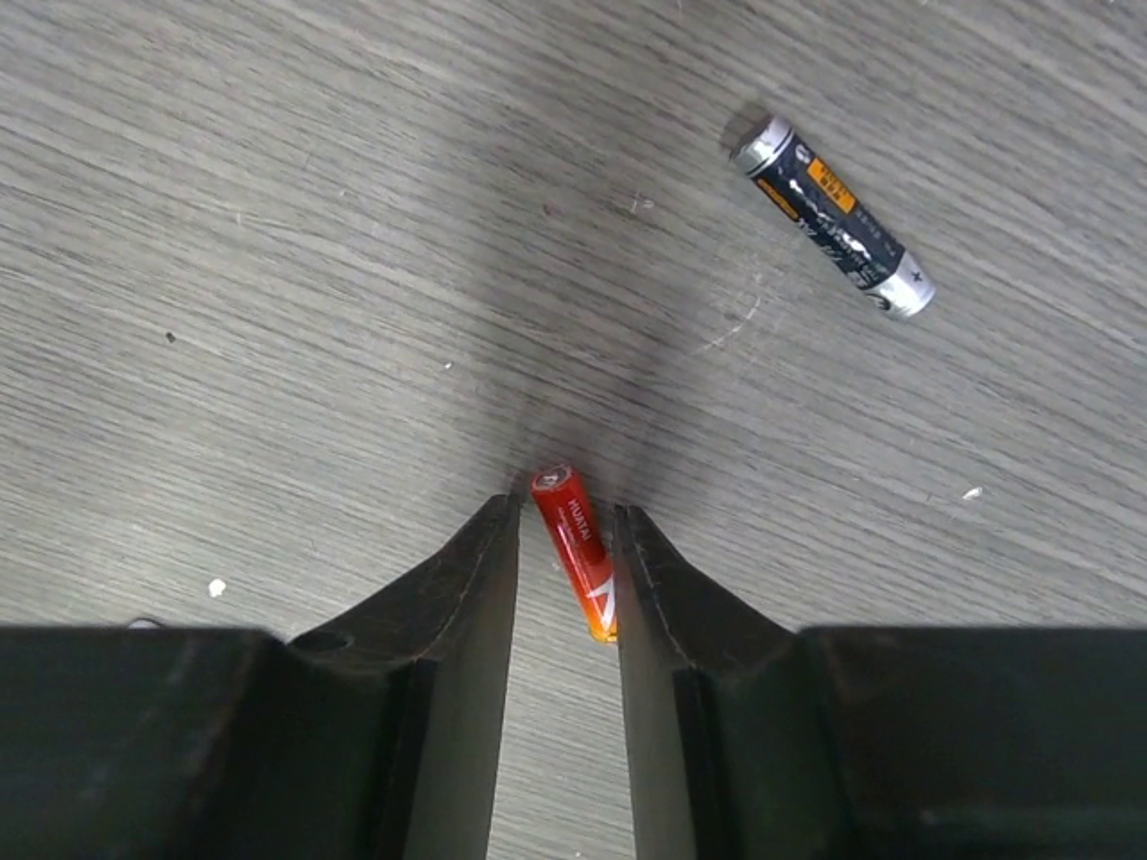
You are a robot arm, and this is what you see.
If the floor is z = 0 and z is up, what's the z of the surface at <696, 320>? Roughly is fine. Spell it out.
Zero inches.

